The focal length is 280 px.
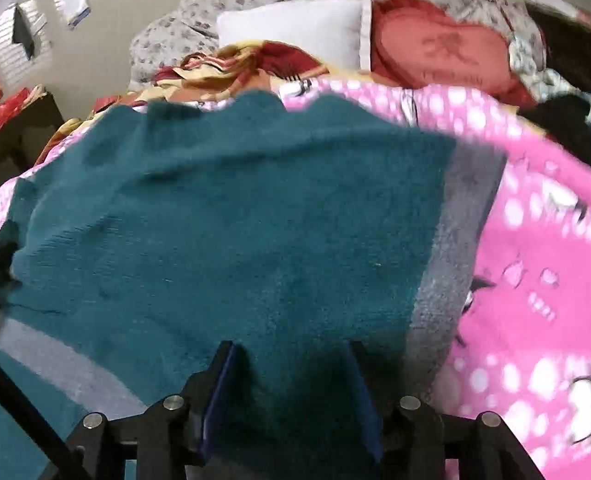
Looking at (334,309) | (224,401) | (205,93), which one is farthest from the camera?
(205,93)

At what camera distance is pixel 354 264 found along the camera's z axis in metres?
0.11

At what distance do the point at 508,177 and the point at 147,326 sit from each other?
0.685 ft

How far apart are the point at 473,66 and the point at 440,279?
0.60m

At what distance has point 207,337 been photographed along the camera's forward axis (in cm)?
11.1

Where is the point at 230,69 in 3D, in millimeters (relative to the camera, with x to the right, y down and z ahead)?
(-134, -370, 517)

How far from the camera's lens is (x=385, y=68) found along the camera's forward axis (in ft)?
1.83

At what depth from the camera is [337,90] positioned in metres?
0.33

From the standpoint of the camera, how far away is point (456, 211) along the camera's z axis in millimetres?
106

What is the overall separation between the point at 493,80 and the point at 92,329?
0.72 m

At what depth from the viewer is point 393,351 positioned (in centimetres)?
10.0

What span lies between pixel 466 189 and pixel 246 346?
11.4cm

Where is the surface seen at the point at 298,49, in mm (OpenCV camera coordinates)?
(7, -381, 472)

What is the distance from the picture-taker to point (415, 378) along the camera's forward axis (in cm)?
9.7

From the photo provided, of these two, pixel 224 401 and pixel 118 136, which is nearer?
pixel 224 401

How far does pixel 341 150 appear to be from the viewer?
0.11m

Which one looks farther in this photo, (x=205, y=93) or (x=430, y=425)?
(x=205, y=93)
